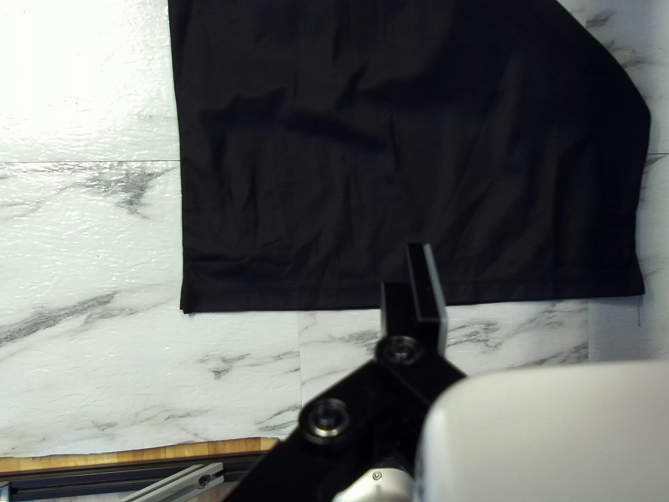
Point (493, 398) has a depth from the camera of 7.3 cm.
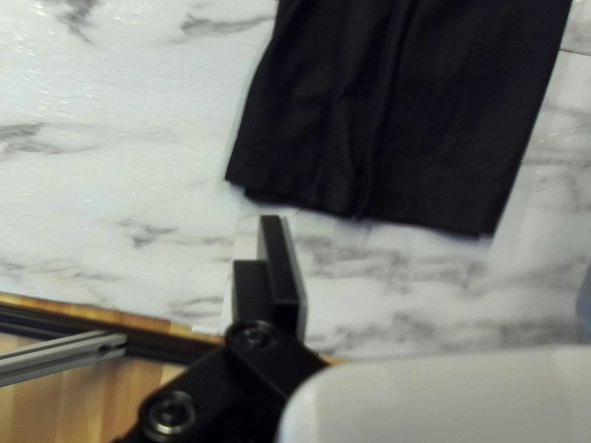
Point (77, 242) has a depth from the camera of 44.7 cm.
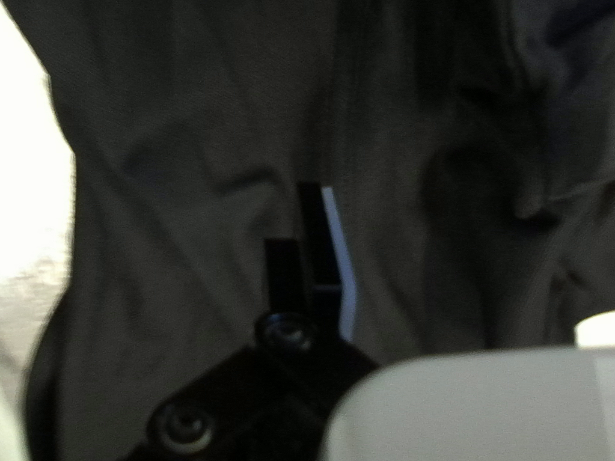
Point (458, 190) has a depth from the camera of 21.4 cm.
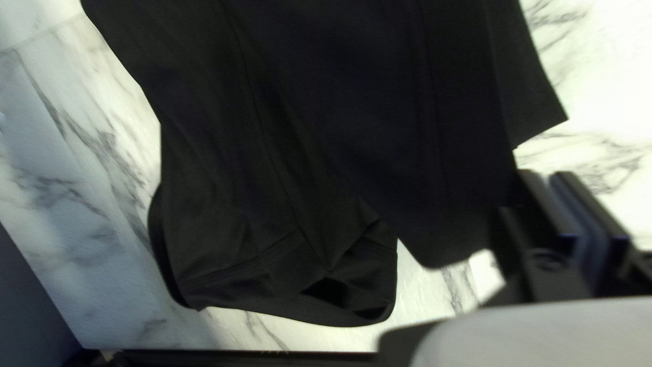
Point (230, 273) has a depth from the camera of 33.5 cm.
